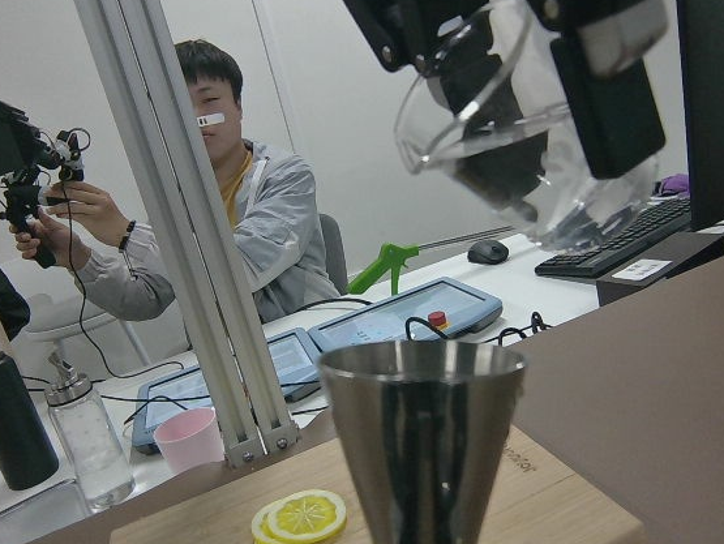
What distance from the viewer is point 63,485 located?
777mm

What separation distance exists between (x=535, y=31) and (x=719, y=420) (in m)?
0.385

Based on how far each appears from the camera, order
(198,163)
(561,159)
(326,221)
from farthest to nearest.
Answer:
(326,221), (198,163), (561,159)

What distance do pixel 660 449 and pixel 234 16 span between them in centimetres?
231.4

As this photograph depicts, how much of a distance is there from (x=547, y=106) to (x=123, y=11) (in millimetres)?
382

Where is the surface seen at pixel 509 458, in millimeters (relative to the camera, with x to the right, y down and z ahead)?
(113, 142, 462)

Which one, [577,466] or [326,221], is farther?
[326,221]

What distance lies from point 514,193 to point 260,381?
37.1 cm

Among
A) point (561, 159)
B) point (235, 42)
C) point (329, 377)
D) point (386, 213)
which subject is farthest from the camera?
point (386, 213)

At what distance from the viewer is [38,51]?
2148 mm

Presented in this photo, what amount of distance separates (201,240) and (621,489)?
38.1cm

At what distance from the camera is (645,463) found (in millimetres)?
442

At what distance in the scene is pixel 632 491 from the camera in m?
0.419

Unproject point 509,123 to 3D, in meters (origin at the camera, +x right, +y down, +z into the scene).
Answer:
(0.059, -0.059, 0.239)

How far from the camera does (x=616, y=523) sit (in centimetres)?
37.4

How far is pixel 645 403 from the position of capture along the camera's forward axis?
0.511m

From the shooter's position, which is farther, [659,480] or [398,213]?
[398,213]

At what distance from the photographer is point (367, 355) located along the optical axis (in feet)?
0.854

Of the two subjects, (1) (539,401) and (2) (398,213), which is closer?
(1) (539,401)

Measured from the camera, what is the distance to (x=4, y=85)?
2129 mm

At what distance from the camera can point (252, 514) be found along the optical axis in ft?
1.565

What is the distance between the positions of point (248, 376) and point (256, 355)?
0.81 inches

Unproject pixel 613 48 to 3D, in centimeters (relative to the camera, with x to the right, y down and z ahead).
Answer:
(8.6, -7.7, 20.5)
